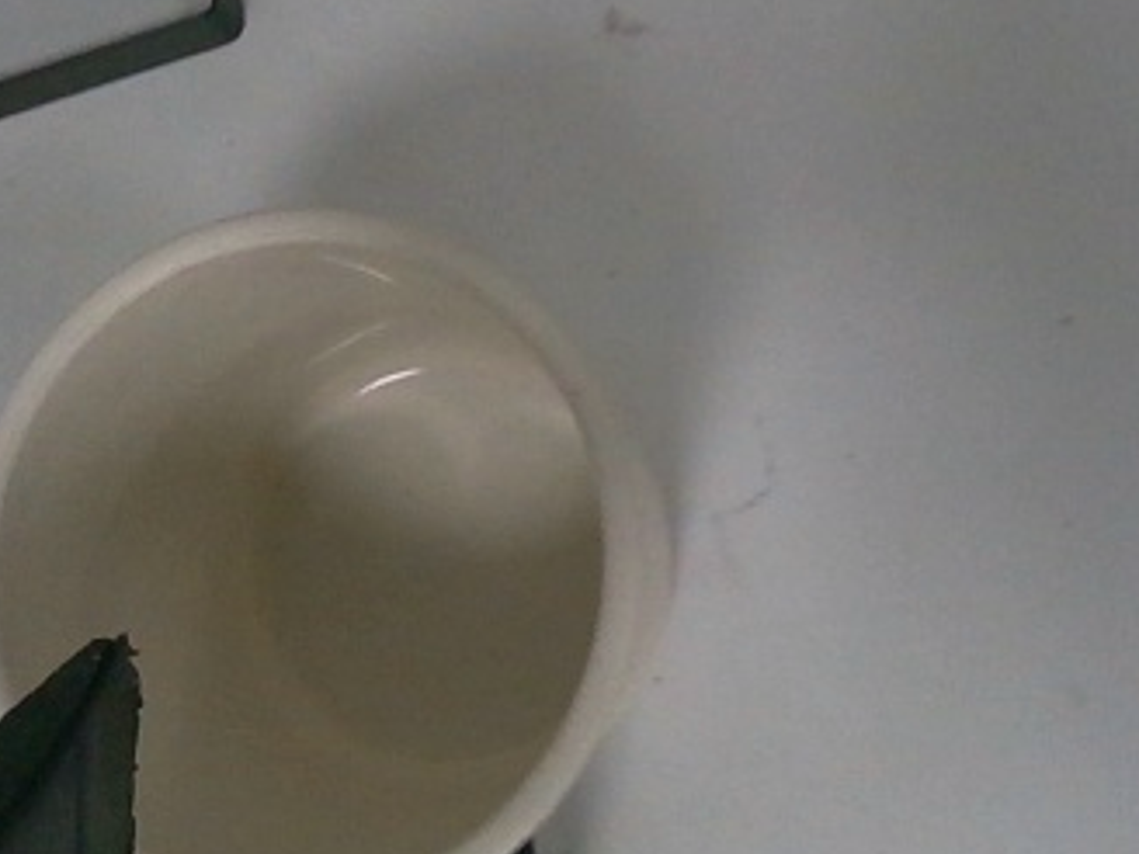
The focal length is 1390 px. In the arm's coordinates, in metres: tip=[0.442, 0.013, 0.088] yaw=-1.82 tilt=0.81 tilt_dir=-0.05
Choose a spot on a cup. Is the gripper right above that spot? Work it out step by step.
Cup: pixel (317, 560)
Where the gripper would land: (741, 684)
Error right in the image ≈ -0.080 m
Error up in the image ≈ 0.022 m
Image right, in the arm's axes = (cos(yaw), sin(yaw)) = (cos(-1.82), sin(-1.82)) = (-0.247, -0.969)
Image up, in the arm's axes = (-sin(yaw), cos(yaw)) = (0.969, -0.247)
Move = error right × image right + error up × image up = -0.080 × (-0.247, -0.969) + 0.022 × (0.969, -0.247) = (0.041, 0.072) m
Goal = tip + move = (0.442, 0.013) + (0.041, 0.072) = (0.483, 0.085) m
Length of the move = √(0.041² + 0.072²) = 0.083 m
Lined up (within 0.02 m)? 0.083 ≥ 0.02, so no
